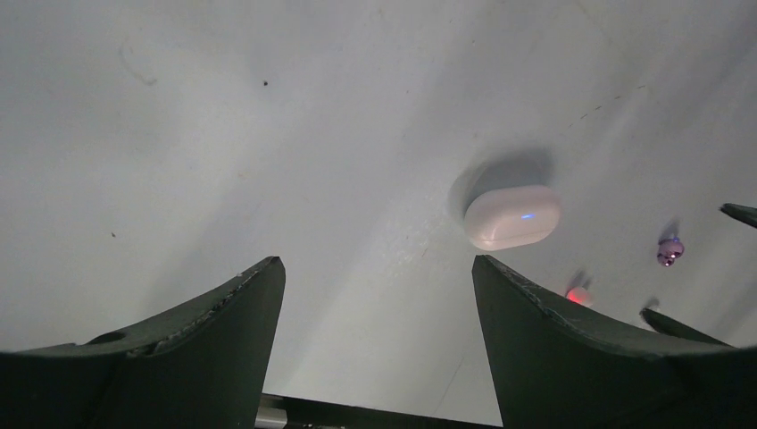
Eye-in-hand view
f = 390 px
Input: If the white charging case located at (x=513, y=214) stays put, which way does the purple earbud go to reach it, right or left?
Output: left
Input: camera-relative depth of the white charging case located at (x=513, y=214) versus the purple earbud: closer or farther?
Output: closer
